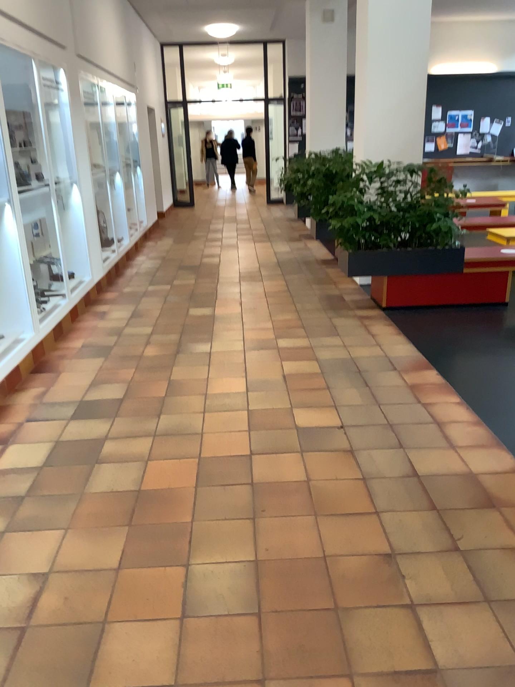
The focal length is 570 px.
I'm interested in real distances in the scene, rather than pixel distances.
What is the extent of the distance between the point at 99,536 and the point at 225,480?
0.61m

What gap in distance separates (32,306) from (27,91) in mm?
1520

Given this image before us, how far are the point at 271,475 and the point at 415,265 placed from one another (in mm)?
2875

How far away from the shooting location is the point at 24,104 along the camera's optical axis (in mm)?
3939

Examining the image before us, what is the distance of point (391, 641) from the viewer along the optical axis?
5.72 feet

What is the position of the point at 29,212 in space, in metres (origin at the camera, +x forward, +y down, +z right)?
(4.14, -0.90, -1.66)

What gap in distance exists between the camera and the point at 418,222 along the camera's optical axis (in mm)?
4836

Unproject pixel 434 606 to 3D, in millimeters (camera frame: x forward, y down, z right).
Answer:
(1869, 890, 586)

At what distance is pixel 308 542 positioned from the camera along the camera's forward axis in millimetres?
2184

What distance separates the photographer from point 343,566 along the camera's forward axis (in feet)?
6.72

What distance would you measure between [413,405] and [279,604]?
1.69 meters

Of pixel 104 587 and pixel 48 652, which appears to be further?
pixel 104 587

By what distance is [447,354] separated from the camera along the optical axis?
4.00 meters

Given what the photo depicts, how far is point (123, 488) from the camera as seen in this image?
257 centimetres

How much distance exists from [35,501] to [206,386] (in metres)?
1.35

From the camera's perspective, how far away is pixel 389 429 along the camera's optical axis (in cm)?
301

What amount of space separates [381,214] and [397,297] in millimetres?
741

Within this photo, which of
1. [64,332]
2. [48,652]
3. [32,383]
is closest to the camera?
[48,652]

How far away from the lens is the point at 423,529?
2.24 metres

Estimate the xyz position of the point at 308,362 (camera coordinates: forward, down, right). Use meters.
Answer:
(3.95, 0.18, 0.36)

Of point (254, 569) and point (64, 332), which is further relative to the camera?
point (64, 332)

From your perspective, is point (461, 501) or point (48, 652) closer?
point (48, 652)

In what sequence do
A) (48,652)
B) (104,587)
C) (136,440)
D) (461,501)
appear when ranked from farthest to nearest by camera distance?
(136,440), (461,501), (104,587), (48,652)
